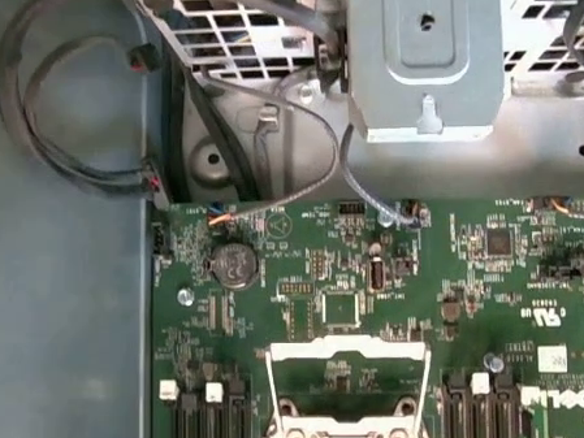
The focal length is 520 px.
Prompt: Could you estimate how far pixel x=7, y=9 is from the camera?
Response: Roughly 0.152 meters.

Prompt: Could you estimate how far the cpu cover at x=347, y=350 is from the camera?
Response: Roughly 0.232 meters.

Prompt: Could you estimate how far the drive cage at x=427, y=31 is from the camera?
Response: Roughly 0.163 meters.

